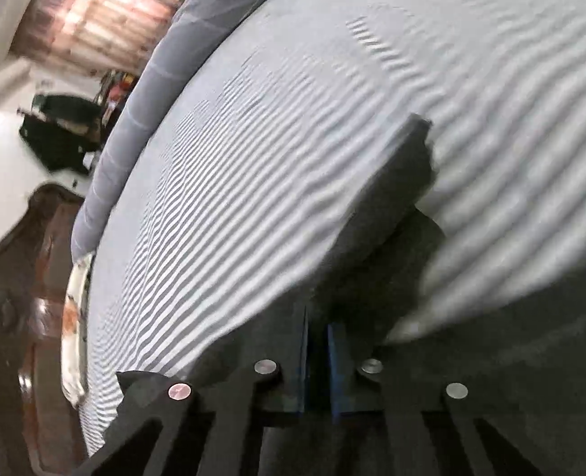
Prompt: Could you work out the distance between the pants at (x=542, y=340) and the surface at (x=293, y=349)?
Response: 11.2 centimetres

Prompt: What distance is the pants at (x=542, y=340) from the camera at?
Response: 8.0 centimetres

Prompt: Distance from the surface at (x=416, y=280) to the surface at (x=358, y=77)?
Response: 18.9 centimetres

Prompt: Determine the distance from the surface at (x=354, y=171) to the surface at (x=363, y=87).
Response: 8.7 centimetres

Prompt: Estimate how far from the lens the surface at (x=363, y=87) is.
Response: 21.0 centimetres

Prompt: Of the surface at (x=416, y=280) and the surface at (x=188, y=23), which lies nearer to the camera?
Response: the surface at (x=416, y=280)

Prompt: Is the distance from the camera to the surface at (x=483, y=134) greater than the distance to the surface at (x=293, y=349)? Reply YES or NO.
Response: YES

